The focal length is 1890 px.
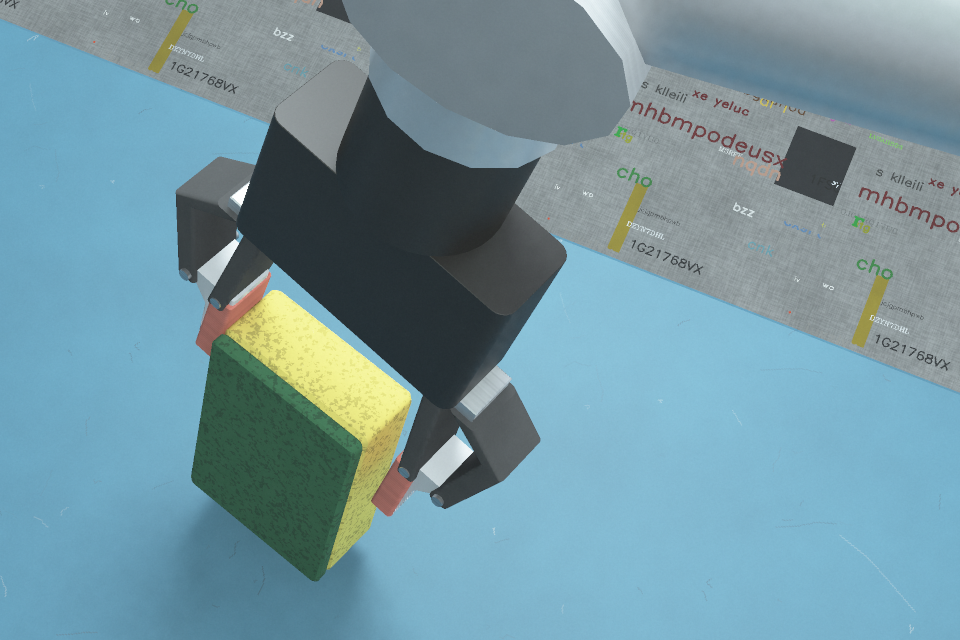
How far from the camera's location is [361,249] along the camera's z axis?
570 millimetres

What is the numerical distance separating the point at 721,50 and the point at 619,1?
0.089 ft

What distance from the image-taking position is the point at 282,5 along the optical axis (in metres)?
1.90

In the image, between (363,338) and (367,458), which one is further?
(367,458)

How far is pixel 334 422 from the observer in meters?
0.66

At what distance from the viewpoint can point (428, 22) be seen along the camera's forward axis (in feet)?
1.47

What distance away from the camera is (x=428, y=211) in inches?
20.75

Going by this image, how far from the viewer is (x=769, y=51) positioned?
1.312 ft

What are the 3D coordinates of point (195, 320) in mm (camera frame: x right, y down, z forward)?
(-121, 0, 803)

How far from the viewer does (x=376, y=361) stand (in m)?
0.80

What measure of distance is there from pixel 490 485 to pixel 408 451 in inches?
1.34

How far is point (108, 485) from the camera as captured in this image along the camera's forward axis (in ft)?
2.53

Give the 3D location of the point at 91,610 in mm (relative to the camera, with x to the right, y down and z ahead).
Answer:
(-154, 116, 750)

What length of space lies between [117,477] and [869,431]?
0.31 m

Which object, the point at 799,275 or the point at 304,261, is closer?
the point at 304,261

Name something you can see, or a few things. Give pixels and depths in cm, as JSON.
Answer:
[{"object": "sponge", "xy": [296, 433], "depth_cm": 66.8}]

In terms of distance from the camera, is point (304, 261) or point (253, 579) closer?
point (304, 261)

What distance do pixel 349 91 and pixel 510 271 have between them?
7.5 centimetres
